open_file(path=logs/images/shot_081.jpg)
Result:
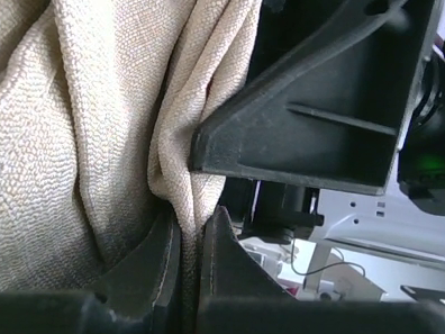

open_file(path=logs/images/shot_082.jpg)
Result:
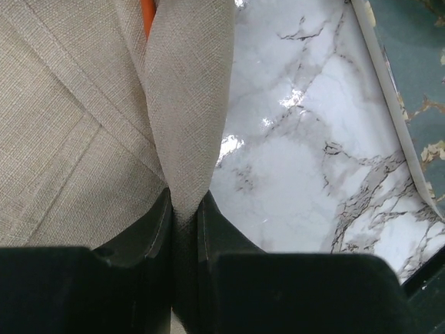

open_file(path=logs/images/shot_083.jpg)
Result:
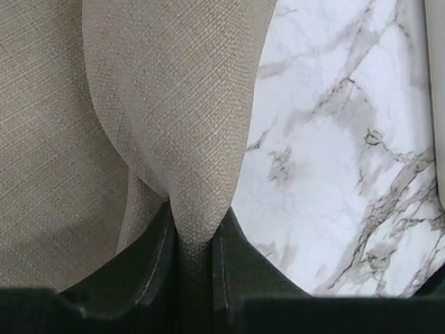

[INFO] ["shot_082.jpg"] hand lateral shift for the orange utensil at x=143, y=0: 0.018 m left
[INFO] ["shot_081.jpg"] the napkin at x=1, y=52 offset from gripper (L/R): 0.030 m left
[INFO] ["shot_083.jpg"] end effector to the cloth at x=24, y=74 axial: 0.017 m
